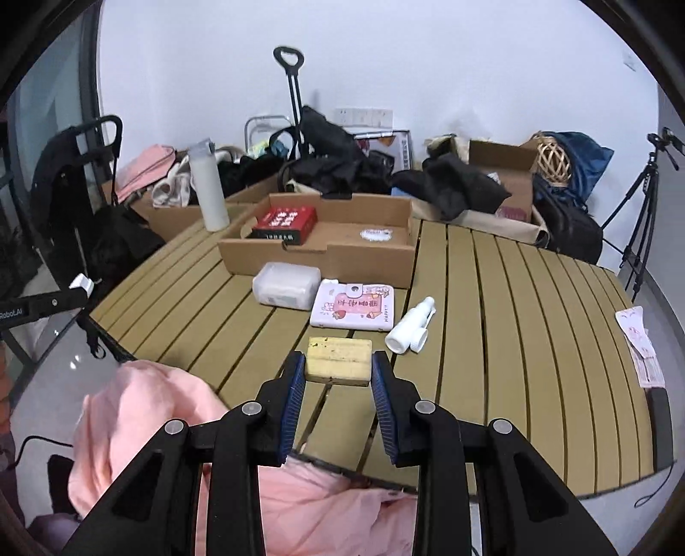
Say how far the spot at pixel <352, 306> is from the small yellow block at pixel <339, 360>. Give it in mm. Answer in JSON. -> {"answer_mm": 218}
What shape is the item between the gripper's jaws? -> It is a rectangular block.
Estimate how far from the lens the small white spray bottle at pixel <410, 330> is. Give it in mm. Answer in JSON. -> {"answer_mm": 296}
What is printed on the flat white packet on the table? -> It has a pink cartoon-style design with some lettering on it.
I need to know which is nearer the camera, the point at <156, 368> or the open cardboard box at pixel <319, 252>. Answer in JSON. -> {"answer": "point at <156, 368>"}
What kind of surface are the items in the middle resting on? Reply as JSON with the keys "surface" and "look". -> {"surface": "table", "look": "tan slats with dark gaps between them"}
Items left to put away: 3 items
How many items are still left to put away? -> 3 items
